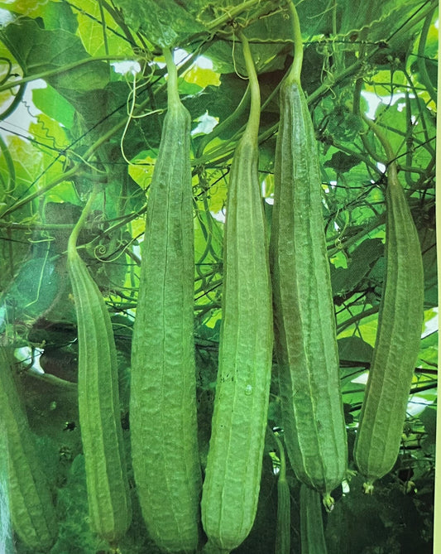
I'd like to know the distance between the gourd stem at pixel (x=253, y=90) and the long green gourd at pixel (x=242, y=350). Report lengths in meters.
0.245

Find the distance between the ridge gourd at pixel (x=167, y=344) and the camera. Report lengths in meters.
0.814

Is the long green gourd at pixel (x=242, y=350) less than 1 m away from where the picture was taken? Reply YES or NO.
YES

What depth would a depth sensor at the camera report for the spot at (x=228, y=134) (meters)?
0.838

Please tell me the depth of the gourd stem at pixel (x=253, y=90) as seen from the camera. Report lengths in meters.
0.836

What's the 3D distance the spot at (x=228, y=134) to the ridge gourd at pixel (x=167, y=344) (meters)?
0.206

